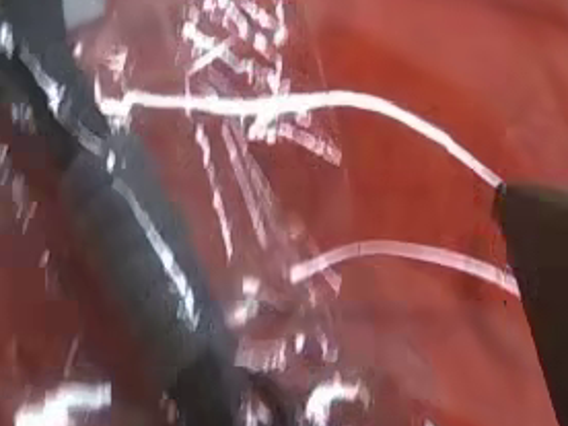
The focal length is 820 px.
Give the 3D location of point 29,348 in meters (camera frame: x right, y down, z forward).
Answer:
(-0.032, 0.017, 0.102)

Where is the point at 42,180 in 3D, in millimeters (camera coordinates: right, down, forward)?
(-32, -4, 105)

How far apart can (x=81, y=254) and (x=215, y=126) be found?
0.029m

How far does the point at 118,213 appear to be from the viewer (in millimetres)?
105

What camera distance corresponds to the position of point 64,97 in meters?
0.106

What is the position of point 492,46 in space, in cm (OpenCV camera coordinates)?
(3.9, -3.2, 15.6)

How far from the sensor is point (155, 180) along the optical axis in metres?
0.110

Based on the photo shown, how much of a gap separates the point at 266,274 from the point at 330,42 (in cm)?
4.5

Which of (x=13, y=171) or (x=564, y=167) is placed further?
(x=564, y=167)

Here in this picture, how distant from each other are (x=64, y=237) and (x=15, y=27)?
30 millimetres

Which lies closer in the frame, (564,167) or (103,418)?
(103,418)

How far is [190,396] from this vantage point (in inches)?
4.10

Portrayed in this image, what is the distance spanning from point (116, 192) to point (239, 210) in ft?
0.065

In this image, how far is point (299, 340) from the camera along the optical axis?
4.55 inches

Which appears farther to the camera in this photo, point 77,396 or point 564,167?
point 564,167

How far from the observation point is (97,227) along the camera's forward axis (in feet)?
0.342

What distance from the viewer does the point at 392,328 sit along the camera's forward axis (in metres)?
0.123

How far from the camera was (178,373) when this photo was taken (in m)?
0.104

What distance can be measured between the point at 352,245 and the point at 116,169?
4.0cm

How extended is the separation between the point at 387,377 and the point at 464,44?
66 millimetres

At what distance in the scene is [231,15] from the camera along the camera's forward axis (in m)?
0.128
